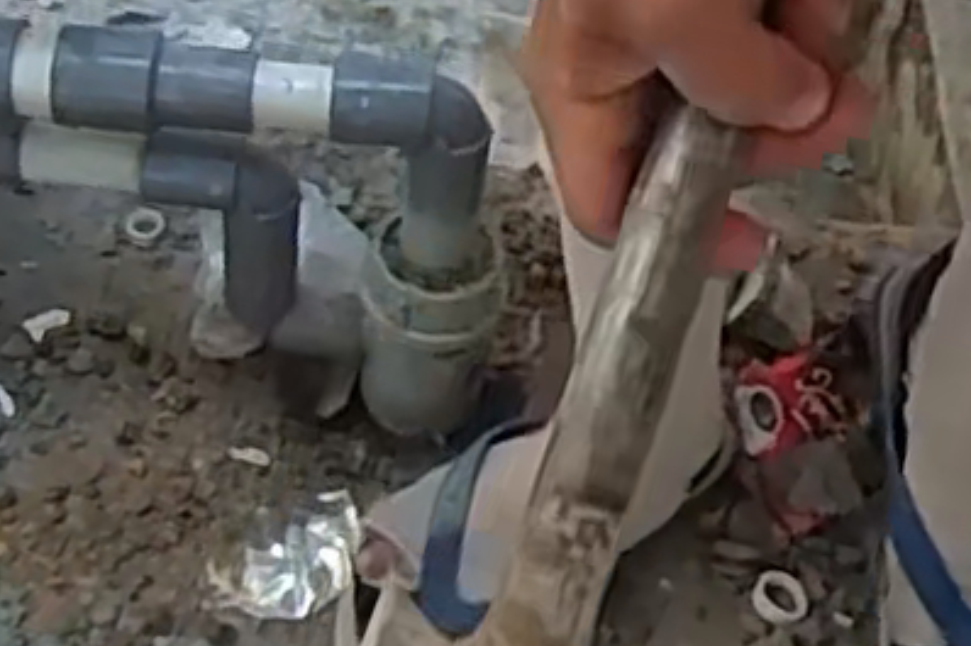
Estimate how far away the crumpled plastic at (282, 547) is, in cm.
74.8
